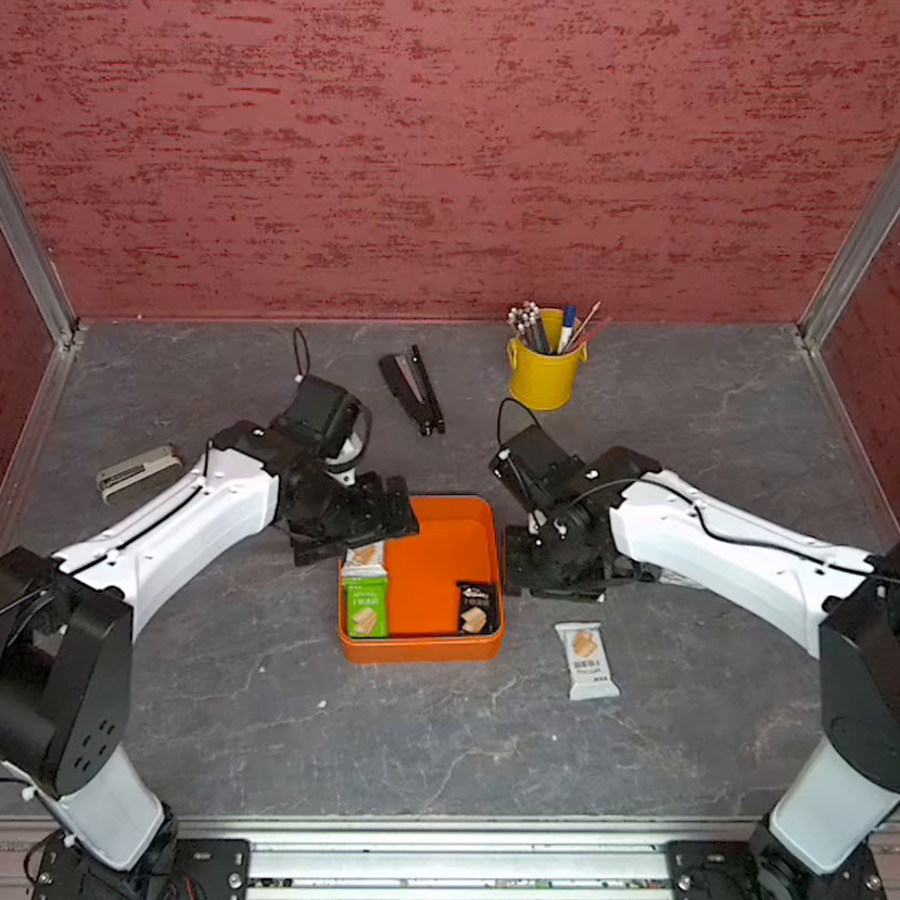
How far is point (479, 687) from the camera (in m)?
0.881
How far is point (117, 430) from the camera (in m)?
1.115
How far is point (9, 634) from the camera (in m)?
0.464
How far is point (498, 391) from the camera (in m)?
1.155
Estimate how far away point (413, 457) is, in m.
1.088
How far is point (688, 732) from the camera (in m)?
0.852
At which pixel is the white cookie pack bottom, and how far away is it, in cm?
(592, 675), 87.6 cm
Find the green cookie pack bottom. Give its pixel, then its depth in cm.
(367, 597), 91.2 cm
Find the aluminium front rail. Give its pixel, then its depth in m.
(305, 882), 0.767 m
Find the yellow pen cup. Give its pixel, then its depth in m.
(542, 381), 1.113 m
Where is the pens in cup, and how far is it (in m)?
(560, 328), 1.096 m
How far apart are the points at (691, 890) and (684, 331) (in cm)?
77.5
